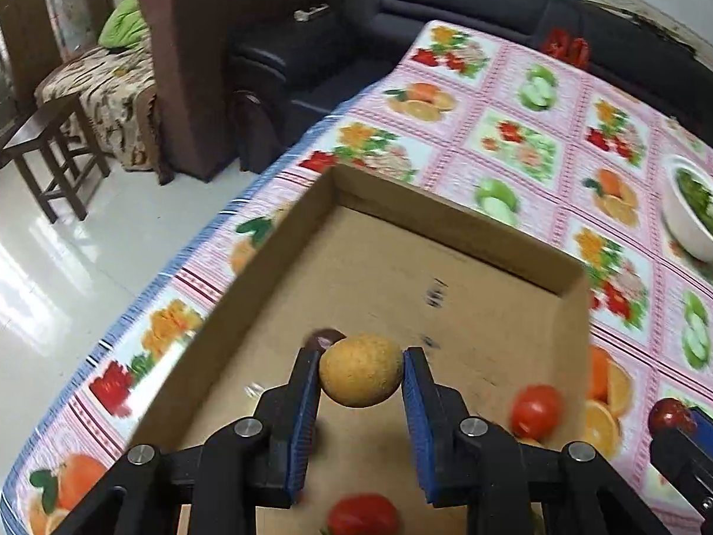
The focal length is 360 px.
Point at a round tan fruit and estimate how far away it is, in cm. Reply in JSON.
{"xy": [361, 369], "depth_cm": 10.7}
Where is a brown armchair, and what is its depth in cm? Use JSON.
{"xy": [213, 31], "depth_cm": 96.4}
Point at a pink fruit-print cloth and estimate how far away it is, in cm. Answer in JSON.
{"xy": [548, 126], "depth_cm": 37.4}
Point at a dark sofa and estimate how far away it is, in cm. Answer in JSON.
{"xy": [496, 5], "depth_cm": 103.4}
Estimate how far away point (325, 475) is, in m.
0.166
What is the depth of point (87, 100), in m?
1.231
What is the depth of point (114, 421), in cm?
16.6
